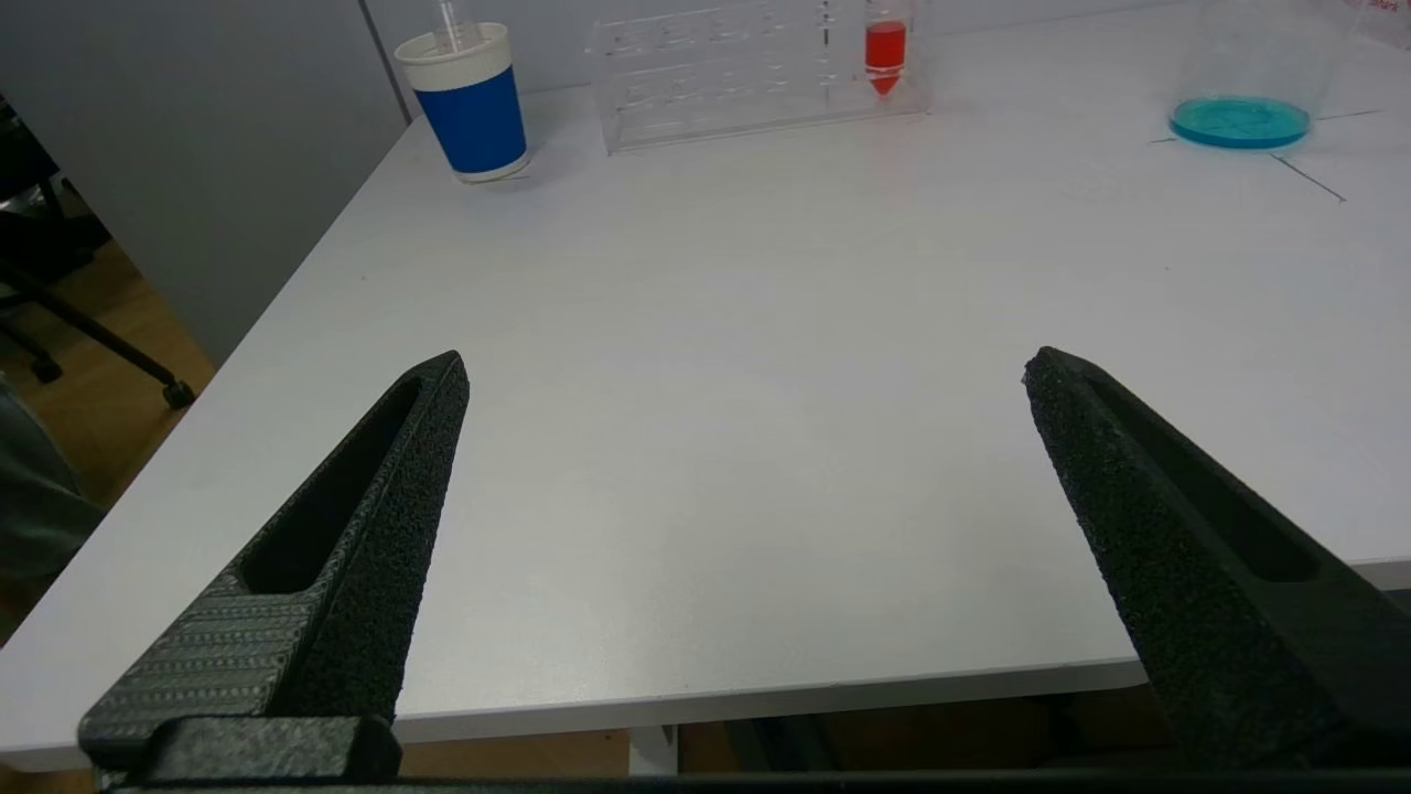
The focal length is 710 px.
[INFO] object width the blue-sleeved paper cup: 6.6 centimeters.
